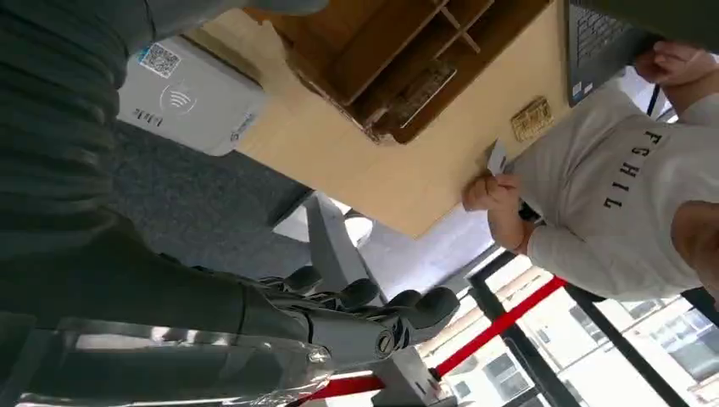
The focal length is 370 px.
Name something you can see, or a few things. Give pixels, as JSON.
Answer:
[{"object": "wooden divided tray", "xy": [398, 59]}, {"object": "white card sensor", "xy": [186, 101]}, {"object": "small white card", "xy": [497, 157]}]

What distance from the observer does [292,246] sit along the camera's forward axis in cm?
198.1

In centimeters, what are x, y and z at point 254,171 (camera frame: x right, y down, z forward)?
(-42.4, -13.9, 147.2)

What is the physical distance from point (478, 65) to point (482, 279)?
375.9cm

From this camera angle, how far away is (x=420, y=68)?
289 millimetres

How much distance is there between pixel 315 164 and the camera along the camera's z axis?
48.6cm

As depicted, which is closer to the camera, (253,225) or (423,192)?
(423,192)

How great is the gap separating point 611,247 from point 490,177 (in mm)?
343

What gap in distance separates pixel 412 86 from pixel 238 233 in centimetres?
155.5

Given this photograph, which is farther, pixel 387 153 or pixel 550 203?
pixel 550 203

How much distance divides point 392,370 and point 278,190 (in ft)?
2.85

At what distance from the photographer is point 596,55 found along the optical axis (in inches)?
22.97

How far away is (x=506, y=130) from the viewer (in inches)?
25.36

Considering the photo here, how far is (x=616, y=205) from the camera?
2.673 ft

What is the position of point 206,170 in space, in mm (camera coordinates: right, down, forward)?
(-570, -134, 1354)

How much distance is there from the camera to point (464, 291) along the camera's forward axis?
3.80 metres

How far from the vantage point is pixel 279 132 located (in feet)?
1.38

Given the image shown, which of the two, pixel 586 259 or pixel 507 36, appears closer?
pixel 507 36
